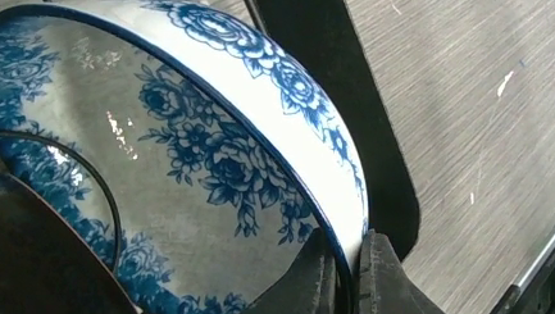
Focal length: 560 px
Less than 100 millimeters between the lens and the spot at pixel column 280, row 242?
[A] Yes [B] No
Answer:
[B]
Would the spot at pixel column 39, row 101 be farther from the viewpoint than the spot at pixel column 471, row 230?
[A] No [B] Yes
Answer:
[A]
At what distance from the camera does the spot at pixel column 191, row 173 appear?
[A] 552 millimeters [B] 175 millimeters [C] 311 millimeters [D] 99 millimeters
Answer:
[B]
